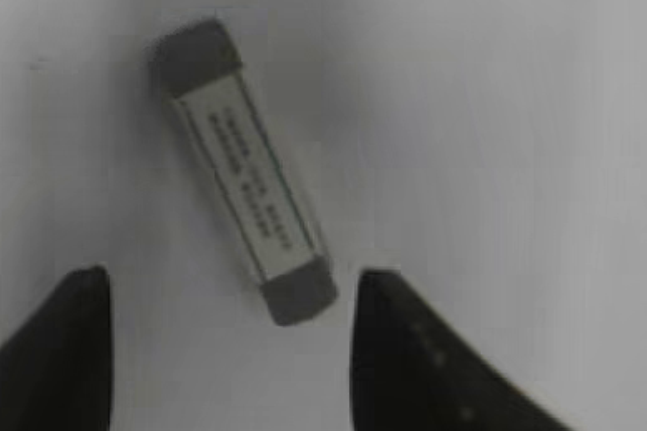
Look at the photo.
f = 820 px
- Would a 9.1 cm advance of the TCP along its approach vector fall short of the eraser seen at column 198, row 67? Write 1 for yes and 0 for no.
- 0
